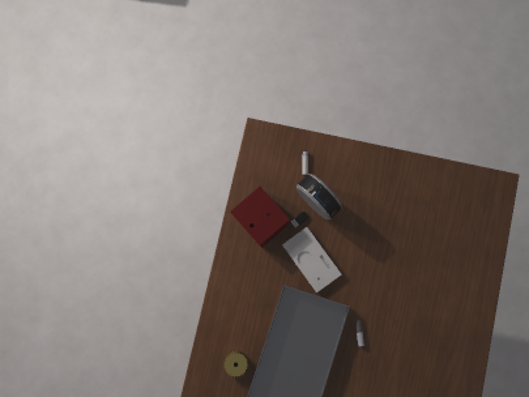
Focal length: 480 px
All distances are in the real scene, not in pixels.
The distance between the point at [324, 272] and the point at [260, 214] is 6.0 in.
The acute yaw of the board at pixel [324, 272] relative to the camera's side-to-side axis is 55 degrees.
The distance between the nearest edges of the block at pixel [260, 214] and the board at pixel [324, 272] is 0.8 in.
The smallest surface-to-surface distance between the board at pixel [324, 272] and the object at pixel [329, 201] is 1.2 in.
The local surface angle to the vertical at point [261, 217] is 89 degrees.
